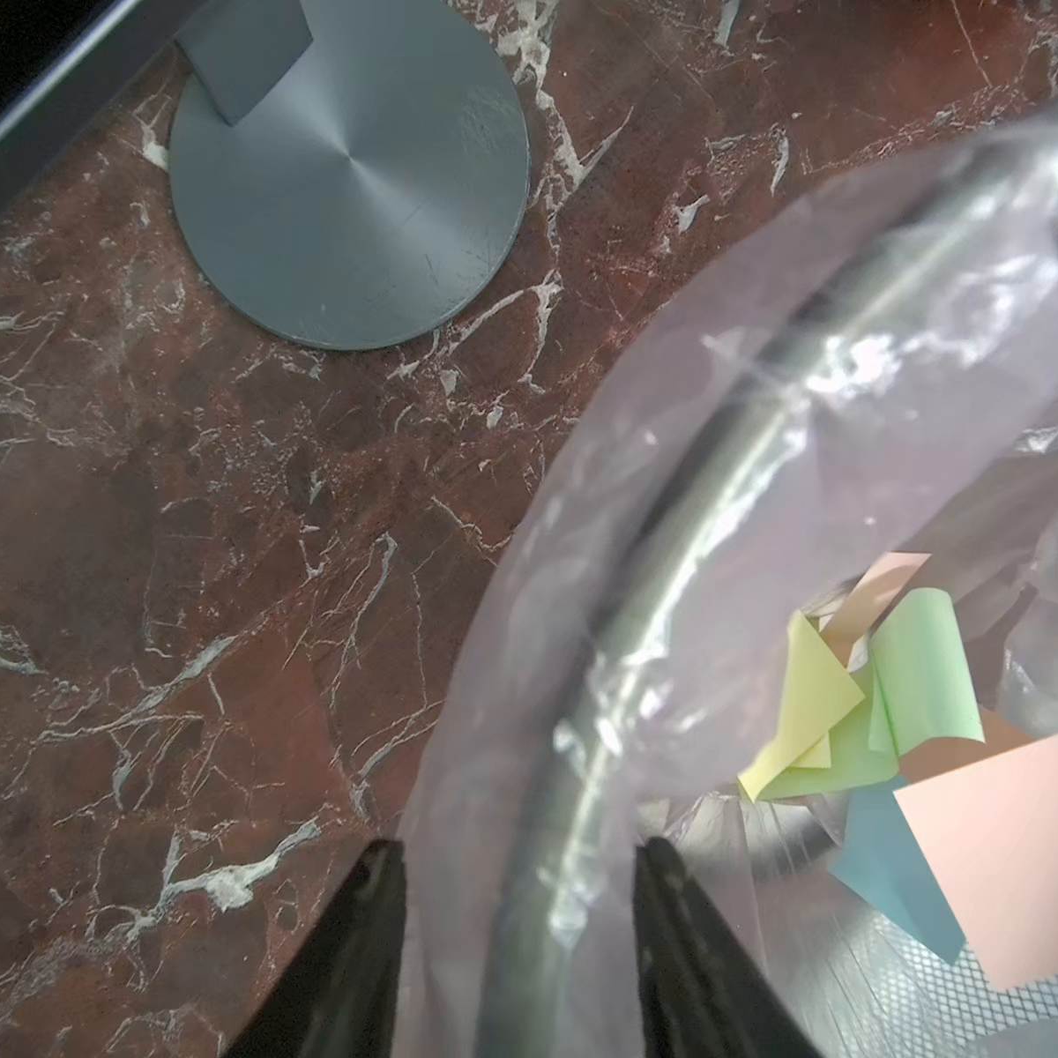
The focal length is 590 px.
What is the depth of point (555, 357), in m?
0.336
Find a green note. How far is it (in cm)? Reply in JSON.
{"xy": [920, 663], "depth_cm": 21.8}
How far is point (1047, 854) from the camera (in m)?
0.173
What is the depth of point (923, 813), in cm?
18.6
